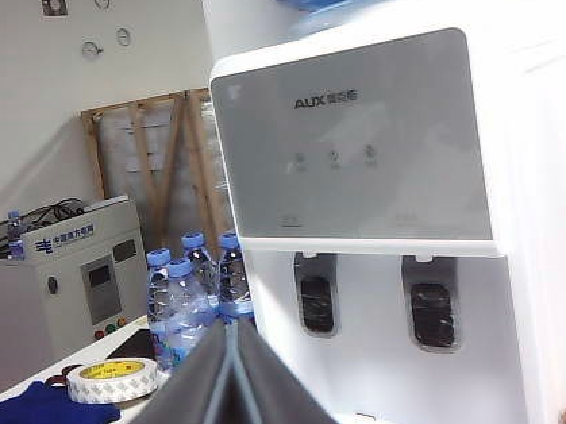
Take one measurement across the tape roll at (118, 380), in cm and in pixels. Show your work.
Physical size ~ 10.9 cm
Edges: (66, 384), (155, 378)
Apparent size = sqrt((155 - 66)**2 + (384 - 378)**2) = 89 px
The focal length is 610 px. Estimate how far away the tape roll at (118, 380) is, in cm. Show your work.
Depth = focal length * physical size / apparent size = 610 * 10.9 / 89 = 74.7 cm
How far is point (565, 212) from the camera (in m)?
0.517
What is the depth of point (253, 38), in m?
0.776
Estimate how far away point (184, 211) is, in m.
2.185
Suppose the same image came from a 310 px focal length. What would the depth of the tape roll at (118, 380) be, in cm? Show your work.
Depth = focal length * physical size / apparent size = 310 * 10.9 / 89 = 38.0 cm
